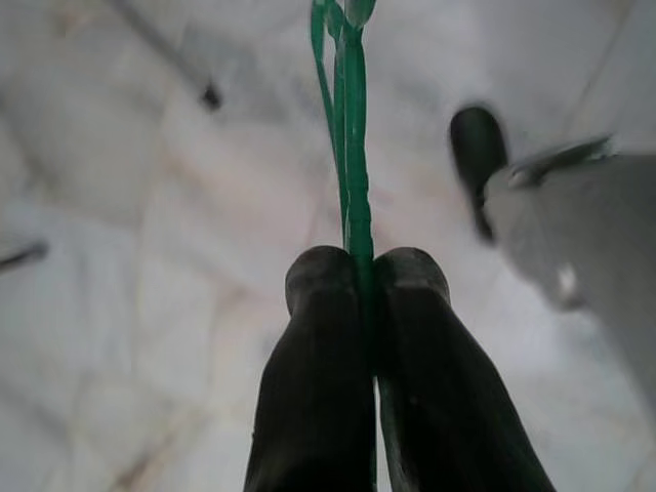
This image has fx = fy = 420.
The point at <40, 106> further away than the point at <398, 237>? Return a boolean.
True

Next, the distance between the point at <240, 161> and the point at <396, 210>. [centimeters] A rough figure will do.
24 cm

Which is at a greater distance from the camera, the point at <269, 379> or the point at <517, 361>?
The point at <517, 361>

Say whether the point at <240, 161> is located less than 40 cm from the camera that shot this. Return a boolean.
False

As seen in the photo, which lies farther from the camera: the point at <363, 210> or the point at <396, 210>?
The point at <396, 210>

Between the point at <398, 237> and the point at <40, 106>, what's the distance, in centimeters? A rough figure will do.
68 cm

